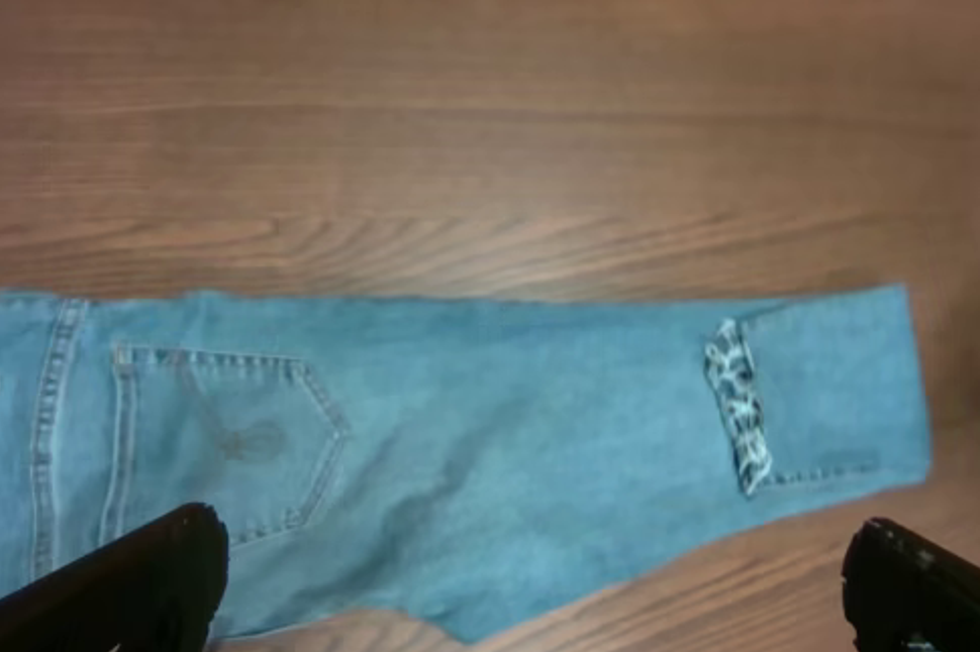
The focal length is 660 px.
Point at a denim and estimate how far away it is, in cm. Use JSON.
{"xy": [463, 457], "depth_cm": 45.5}
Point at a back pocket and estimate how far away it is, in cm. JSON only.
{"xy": [229, 424], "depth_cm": 41.8}
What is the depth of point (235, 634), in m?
0.40
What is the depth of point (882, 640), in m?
0.09
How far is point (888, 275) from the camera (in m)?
0.61
